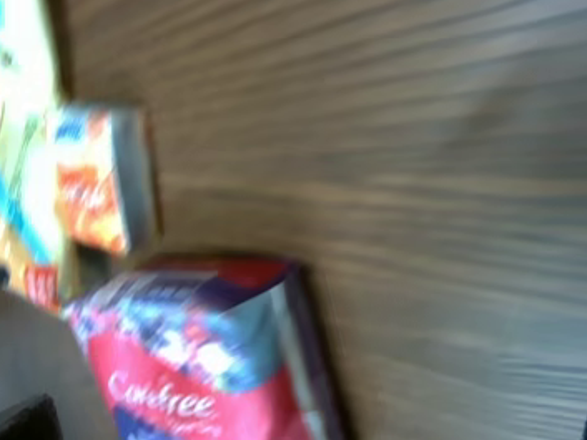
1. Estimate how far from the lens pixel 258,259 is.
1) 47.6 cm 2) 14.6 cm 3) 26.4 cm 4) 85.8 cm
3
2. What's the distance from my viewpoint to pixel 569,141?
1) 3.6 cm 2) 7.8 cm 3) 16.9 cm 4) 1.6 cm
3
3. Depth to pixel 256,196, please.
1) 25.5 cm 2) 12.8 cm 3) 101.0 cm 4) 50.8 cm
1
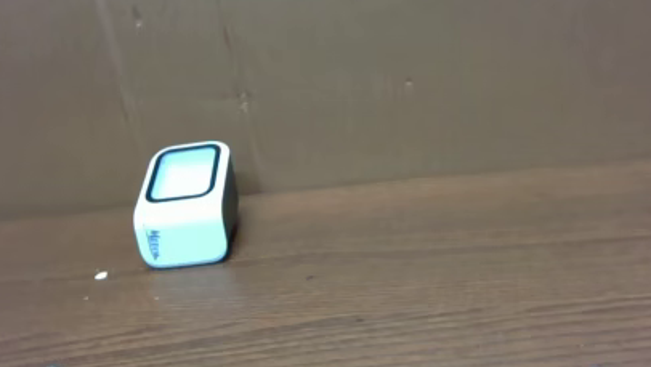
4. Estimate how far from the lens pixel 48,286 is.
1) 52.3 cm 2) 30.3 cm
1
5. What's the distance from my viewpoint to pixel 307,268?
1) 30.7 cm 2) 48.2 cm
2
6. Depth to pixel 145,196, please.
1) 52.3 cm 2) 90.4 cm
1
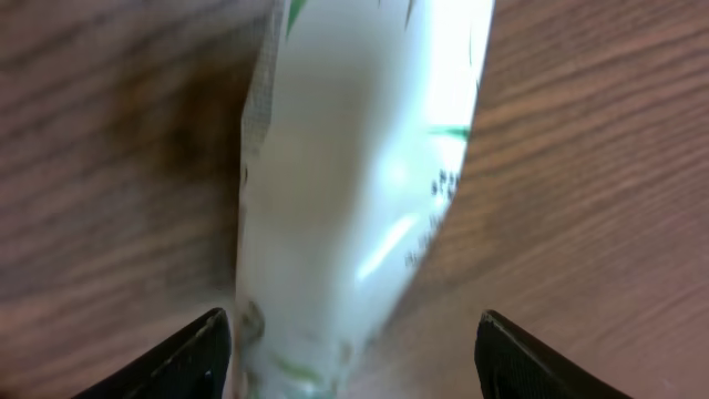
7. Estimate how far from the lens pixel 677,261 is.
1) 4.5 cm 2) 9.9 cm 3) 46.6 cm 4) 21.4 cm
4
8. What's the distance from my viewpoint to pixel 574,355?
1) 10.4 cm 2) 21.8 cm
2
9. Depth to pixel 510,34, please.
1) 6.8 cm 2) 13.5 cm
2
